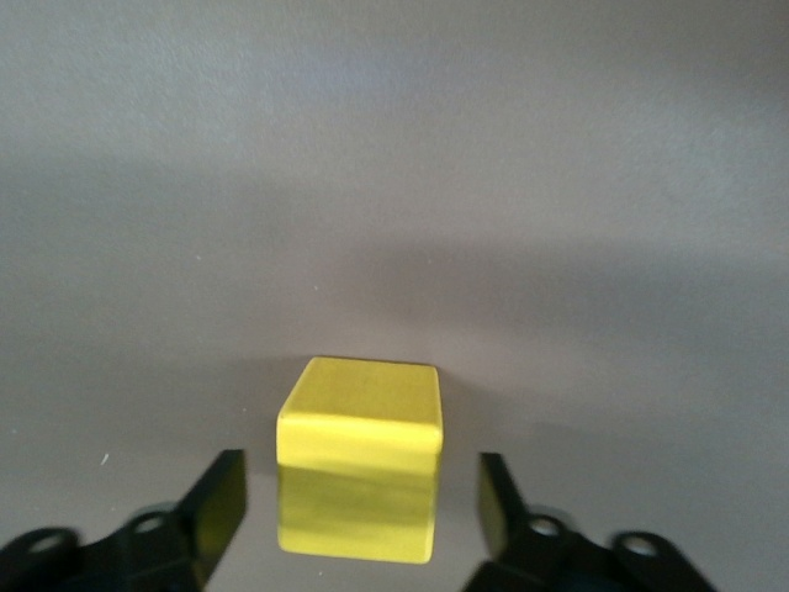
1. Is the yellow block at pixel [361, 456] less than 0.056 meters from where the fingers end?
yes
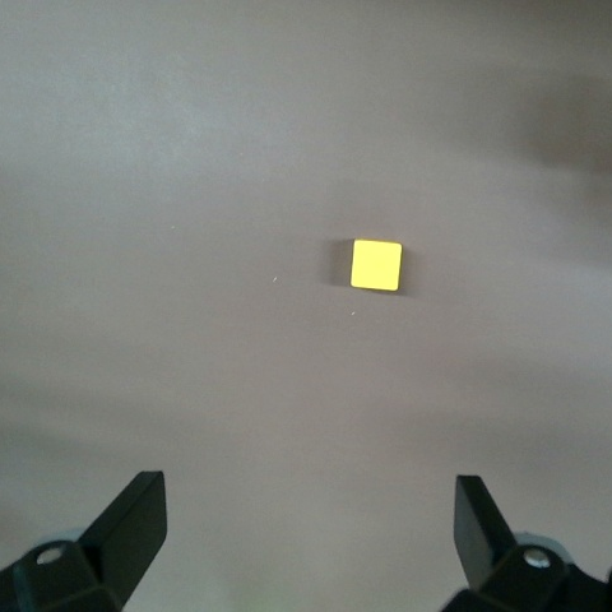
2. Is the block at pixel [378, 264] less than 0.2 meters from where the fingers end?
no
